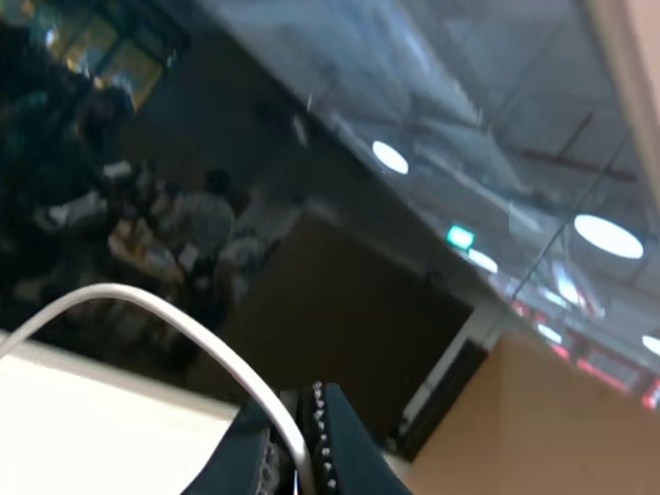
**Question:** Please report the distance between the lens and the surface at (655,447).
**Answer:** 770 mm

**Question:** What distance separates the surface at (169,440) from the camera?
**Answer:** 626 mm

**Question:** Any idea how far the surface at (169,440) is from the surface at (426,319)?
**Answer:** 616 mm

**Question:** Compute the norm of the vector from the surface at (639,448) to the surface at (492,127).
**Answer:** 1163 mm

**Question:** From this vantage point, how far off is the surface at (426,319)?
**Answer:** 1050 mm

